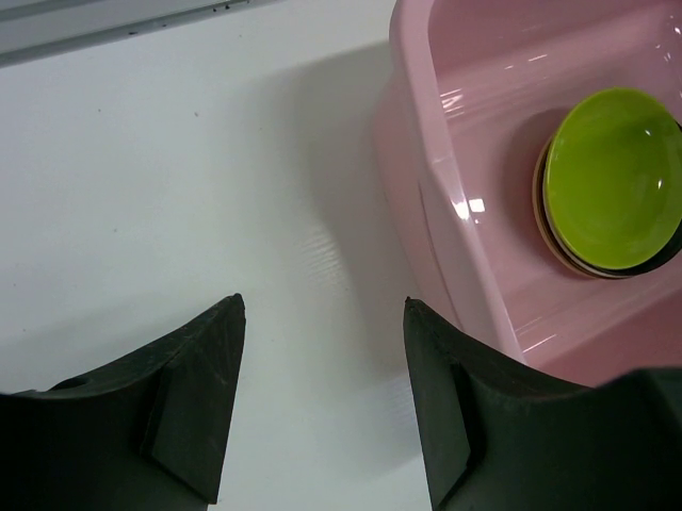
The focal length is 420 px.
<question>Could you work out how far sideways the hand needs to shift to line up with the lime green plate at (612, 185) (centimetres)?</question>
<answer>I'd say 24.4cm to the right.</answer>
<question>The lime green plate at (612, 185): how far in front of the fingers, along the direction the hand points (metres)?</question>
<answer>0.198m from the fingertips.</answer>
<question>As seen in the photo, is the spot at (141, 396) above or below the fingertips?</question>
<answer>The spot at (141, 396) appears below the fingertips in the photo.</answer>
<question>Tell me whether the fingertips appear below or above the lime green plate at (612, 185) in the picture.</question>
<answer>The fingertips appear below the lime green plate at (612, 185) in the picture.</answer>
